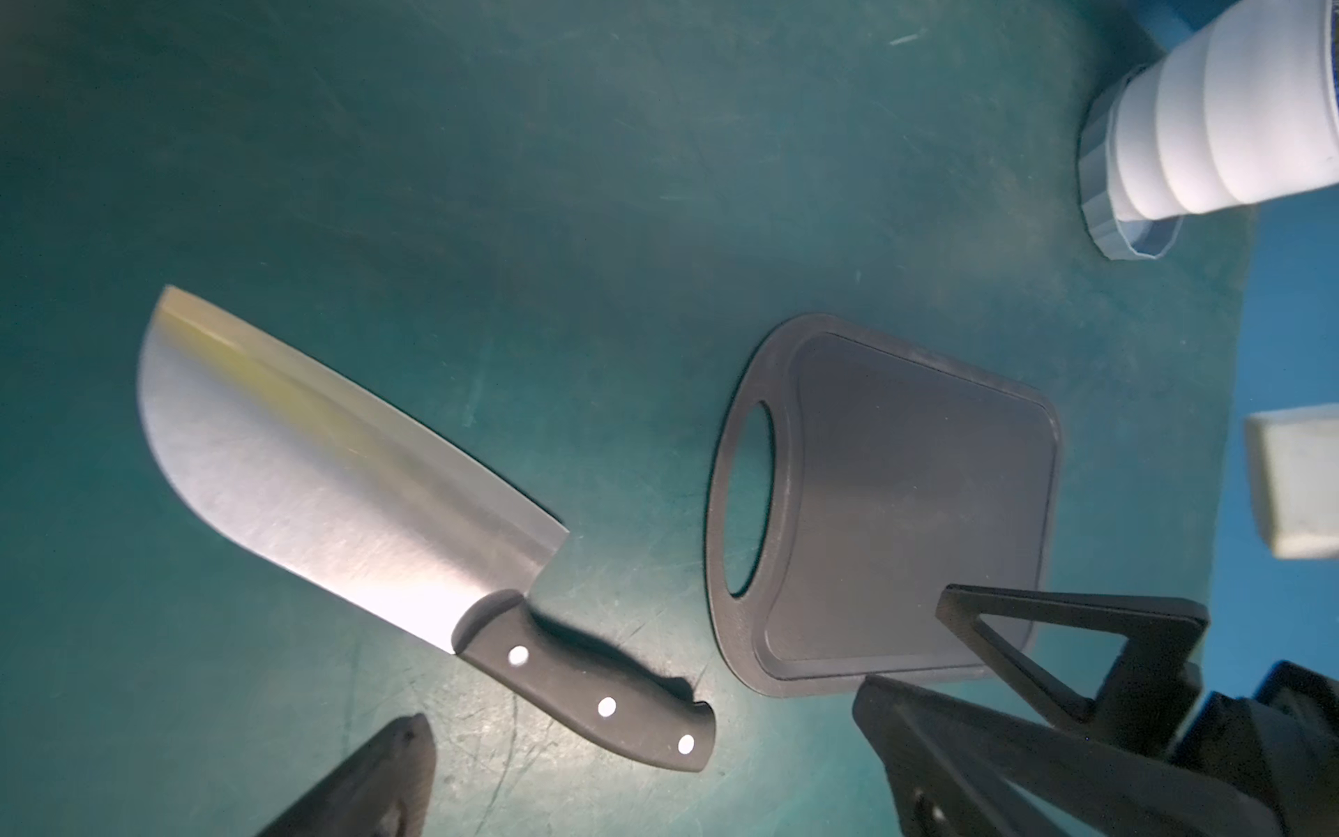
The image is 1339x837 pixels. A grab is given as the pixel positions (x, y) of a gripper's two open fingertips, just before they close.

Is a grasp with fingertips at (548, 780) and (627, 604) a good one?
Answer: Yes

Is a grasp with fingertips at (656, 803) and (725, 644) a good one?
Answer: No

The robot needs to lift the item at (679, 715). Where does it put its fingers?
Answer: [[562, 751], [626, 635]]

